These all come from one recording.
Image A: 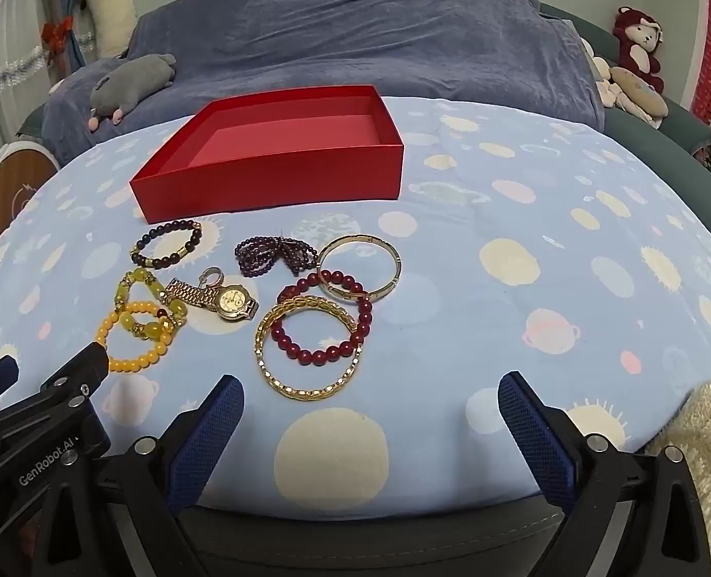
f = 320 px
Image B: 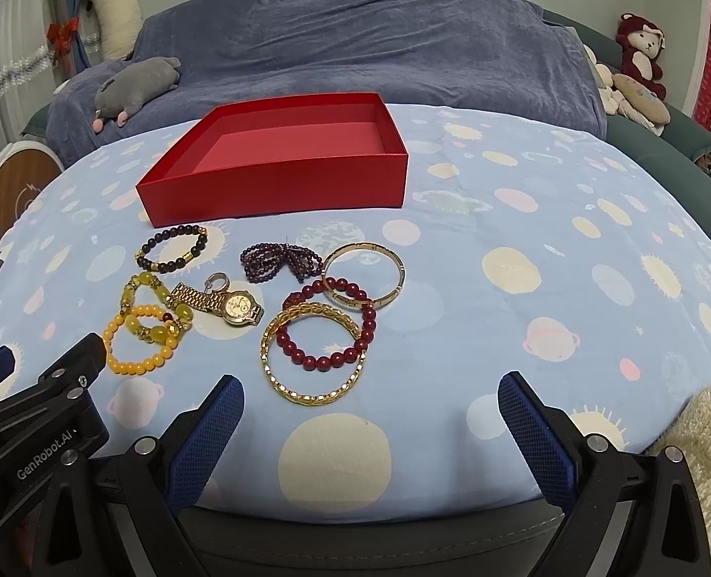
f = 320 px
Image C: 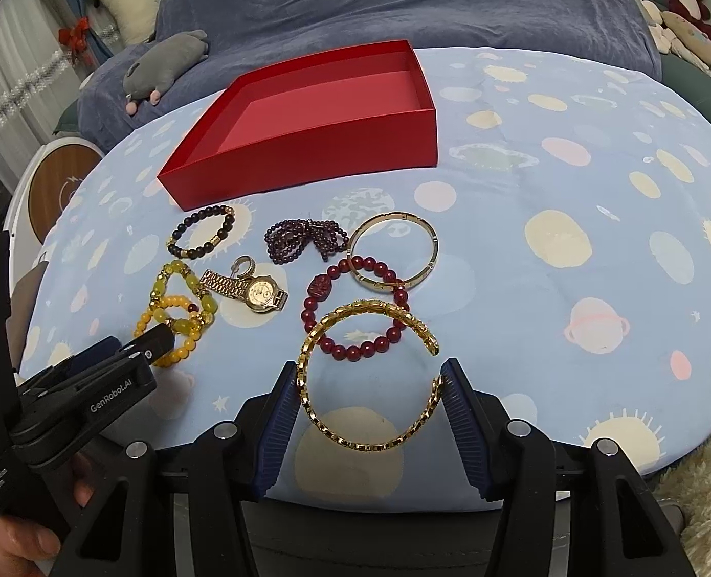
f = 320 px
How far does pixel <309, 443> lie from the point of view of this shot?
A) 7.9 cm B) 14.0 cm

B

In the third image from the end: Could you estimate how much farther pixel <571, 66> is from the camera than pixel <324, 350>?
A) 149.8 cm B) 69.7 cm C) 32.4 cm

B

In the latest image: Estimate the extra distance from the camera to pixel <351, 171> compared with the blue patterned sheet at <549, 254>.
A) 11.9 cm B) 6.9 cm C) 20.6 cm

B

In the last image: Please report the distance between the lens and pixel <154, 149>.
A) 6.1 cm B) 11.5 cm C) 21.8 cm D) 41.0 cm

D

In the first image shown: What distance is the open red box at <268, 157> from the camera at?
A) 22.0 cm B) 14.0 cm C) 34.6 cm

A

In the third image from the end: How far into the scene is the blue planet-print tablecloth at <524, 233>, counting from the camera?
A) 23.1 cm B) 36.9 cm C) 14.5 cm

A

